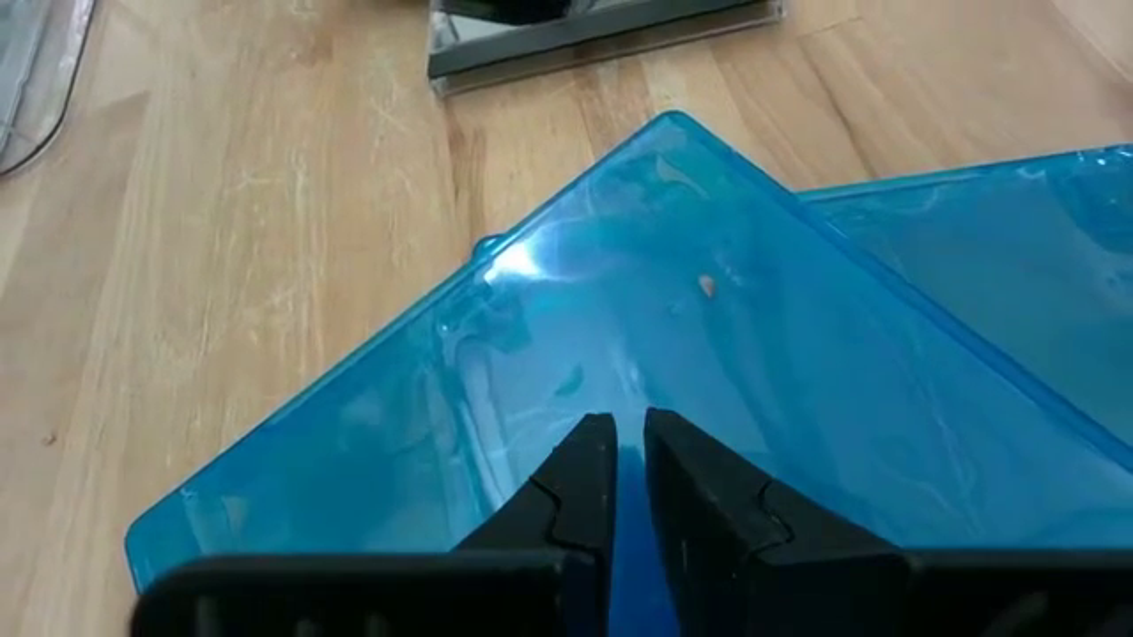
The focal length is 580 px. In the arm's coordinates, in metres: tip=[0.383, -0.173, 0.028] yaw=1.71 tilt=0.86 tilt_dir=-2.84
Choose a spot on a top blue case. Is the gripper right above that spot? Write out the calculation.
Top blue case: at (585, 337)
Spot straight below the gripper: (640, 470)
Offset right in the picture ≈ -0.010 m
Offset up in the picture ≈ 0.025 m
Picture right, in the arm's axes = (cos(yaw), sin(yaw)) = (cos(1.71), sin(1.71)) = (-0.139, 0.990)
Picture up, in the arm's axes = (-sin(yaw), cos(yaw)) = (-0.990, -0.139)
Move = offset right · picture right + offset up · picture up = -0.010 · (-0.139, 0.990) + 0.025 · (-0.990, -0.139) = (-0.023, -0.013) m
New position = tip + move = (0.383, -0.173) + (-0.023, -0.013) = (0.360, -0.186) m
Distance to move = √((-0.023)² + (-0.013)²) = 0.026 m
Lined up (within 0.02 m)? 0.026 ≥ 0.02, so no
